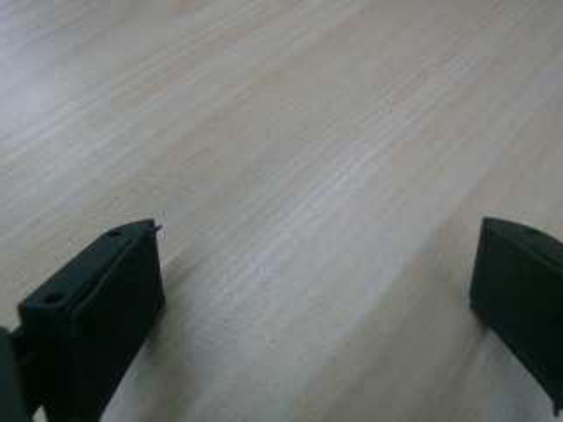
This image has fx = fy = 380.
Input: How far away does the point at <53, 118> sit from the point where this was shot, in centimeters? A rough figure will do.
Output: 13 cm
Input: What's the z-distance of the point at <336, 164> from the camera, in centimeters? A rough figure will do.
Output: 12 cm
Input: In three-dimensional space, how far apart are the point at <73, 64> and the point at <336, 164>, in centimeters? A rough figure will do.
Output: 11 cm
Input: Find the distance between the point at <458, 192> and the camera. (Unit: centimeters) A rough figure will do.
Output: 12 cm
Input: how far the point at <558, 81> from the point at <53, 118>
(Unit: centimeters) A rough figure will do.
Output: 19 cm
